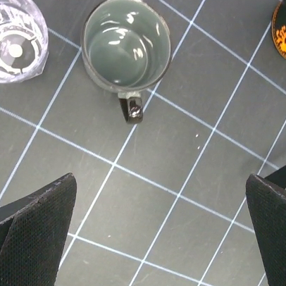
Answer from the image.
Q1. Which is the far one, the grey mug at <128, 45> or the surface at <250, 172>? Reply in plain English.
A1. Of the two, the grey mug at <128, 45> and the surface at <250, 172>, the farther is the surface at <250, 172>.

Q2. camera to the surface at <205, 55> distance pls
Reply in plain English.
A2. The distance from the camera to the surface at <205, 55> is 380 millimetres.

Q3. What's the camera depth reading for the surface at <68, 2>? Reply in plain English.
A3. The surface at <68, 2> sits 337 millimetres from the camera.

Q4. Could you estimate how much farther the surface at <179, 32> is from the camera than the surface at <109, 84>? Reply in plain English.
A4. The front-to-back separation from the surface at <109, 84> back to the surface at <179, 32> is 95 millimetres.

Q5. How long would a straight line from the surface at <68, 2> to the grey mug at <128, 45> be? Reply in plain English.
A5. The real-world distance between the surface at <68, 2> and the grey mug at <128, 45> is approximately 83 millimetres.

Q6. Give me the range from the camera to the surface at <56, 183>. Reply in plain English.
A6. The depth of the surface at <56, 183> is 134 millimetres.

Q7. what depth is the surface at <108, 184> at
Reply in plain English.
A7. Looking through the camera, the surface at <108, 184> is about 372 millimetres away.

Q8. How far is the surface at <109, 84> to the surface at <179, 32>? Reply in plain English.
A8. The actual distance between the surface at <109, 84> and the surface at <179, 32> is close to 155 millimetres.

